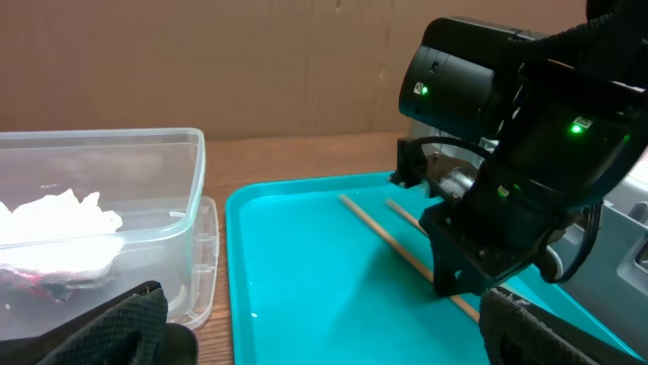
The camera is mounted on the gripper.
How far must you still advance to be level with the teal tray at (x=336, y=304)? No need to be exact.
Close to 0.15 m.
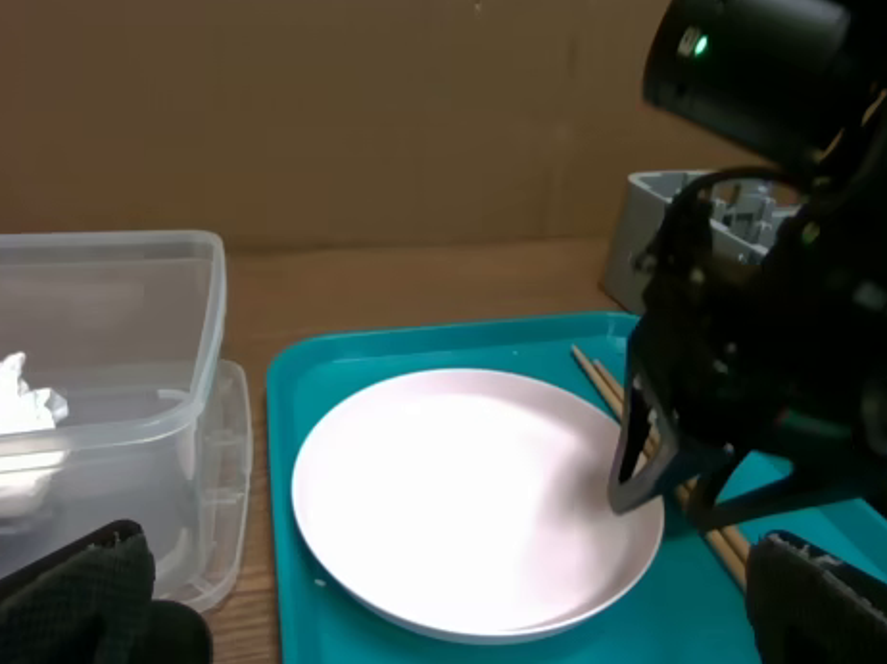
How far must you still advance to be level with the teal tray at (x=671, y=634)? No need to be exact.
Close to 0.12 m.
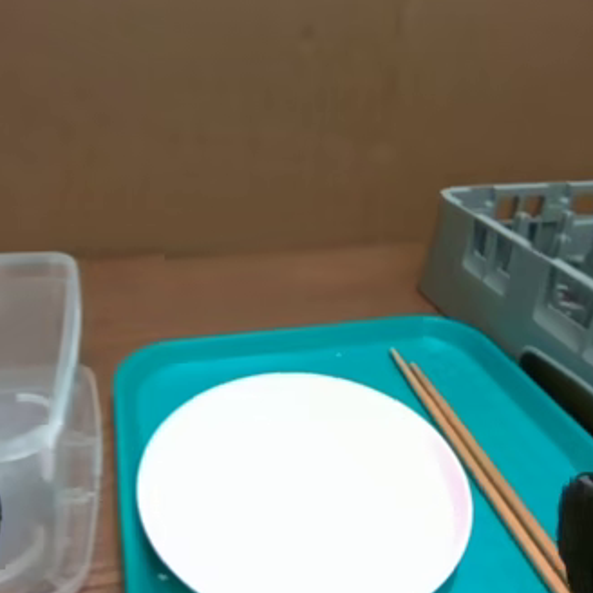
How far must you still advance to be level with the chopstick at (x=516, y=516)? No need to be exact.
Close to 0.18 m.
